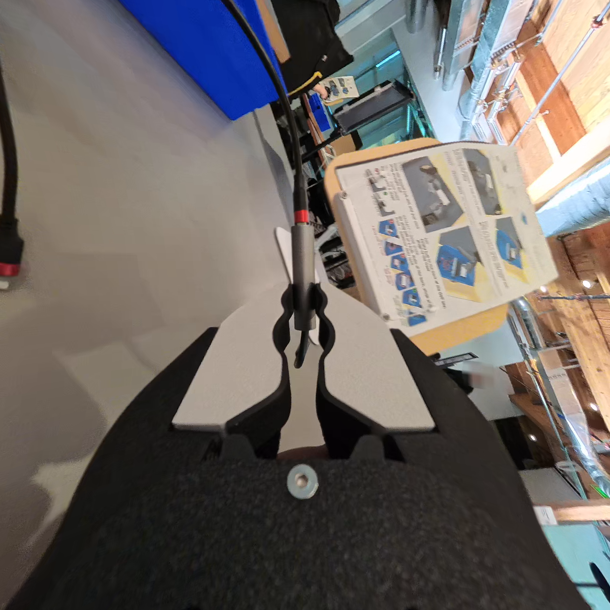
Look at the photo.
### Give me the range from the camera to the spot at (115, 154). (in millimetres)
I'd say 197 millimeters.

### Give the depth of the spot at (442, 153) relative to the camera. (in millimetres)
429 millimeters.

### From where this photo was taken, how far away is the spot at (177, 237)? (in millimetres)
It's roughly 229 millimeters from the lens.

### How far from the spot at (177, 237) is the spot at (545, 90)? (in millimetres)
Roughly 4992 millimeters in a straight line.

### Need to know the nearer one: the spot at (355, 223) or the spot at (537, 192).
Going with the spot at (355, 223).

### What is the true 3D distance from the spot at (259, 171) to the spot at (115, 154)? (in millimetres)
The distance is about 325 millimeters.

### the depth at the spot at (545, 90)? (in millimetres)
Roughly 3167 millimeters.

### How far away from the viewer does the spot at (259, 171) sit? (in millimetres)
484 millimeters, roughly.

